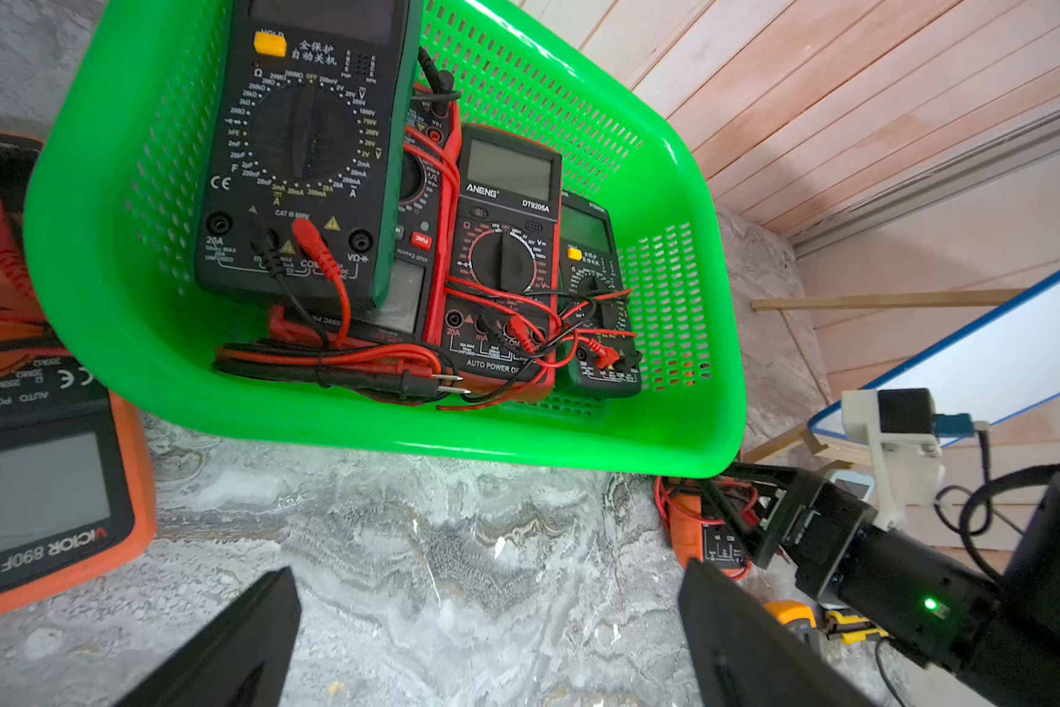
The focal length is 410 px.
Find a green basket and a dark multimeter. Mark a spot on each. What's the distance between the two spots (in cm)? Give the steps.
Green basket: pixel (143, 327), depth ≈ 12.8 cm
Dark multimeter: pixel (322, 48), depth ≈ 18.5 cm
Difference in the image plane ≈ 12.6 cm
Depth difference = 18.5 − 12.8 = 5.7 cm
Total distance = √(difference in the image plane² + depth difference²) = √(12.6² + 5.7²) = 13.8 cm
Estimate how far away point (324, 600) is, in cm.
21.2
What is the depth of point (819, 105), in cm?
45.0
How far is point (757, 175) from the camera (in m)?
0.548
